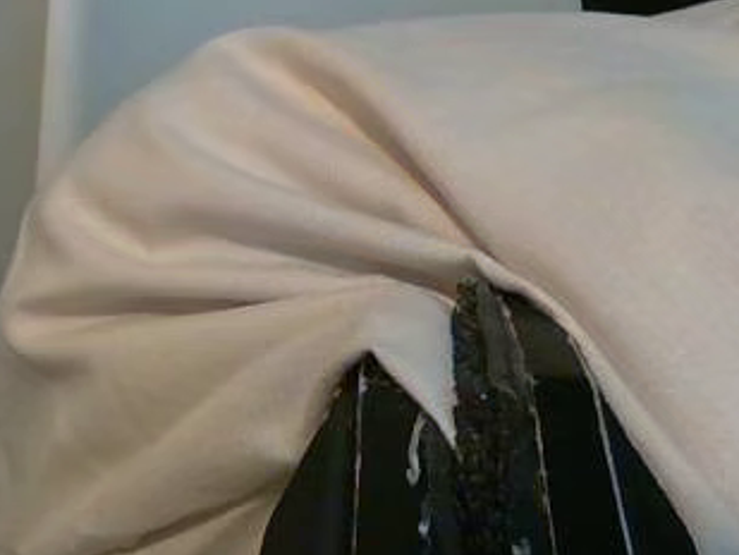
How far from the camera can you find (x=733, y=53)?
6.33 inches

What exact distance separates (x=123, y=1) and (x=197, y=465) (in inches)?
13.78

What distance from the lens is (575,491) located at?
8.2 cm

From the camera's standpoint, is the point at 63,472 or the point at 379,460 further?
the point at 63,472

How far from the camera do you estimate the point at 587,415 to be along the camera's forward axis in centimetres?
9.0

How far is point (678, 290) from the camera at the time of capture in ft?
0.350

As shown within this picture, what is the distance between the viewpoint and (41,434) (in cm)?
14.6

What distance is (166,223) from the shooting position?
0.139 meters

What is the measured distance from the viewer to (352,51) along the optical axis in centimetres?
14.8

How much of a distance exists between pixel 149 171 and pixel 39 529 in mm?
55

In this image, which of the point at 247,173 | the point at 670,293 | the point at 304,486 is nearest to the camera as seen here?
the point at 304,486

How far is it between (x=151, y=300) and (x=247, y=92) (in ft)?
0.121

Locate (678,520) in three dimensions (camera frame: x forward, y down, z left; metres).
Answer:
(0.080, 0.019, -0.024)

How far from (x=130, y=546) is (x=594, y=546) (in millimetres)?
76

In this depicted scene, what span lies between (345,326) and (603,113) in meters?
0.051

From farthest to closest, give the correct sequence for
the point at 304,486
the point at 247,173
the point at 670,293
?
the point at 247,173 → the point at 670,293 → the point at 304,486

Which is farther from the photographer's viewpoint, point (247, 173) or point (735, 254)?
point (247, 173)

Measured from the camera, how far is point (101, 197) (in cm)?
14.8

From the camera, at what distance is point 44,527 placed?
0.468 feet

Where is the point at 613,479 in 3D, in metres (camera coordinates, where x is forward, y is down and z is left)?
(0.083, 0.016, -0.020)

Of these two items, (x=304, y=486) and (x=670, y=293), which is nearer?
(x=304, y=486)

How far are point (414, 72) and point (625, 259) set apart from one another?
0.050 metres

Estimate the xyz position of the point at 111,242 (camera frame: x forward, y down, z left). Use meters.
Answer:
(0.144, -0.005, 0.039)
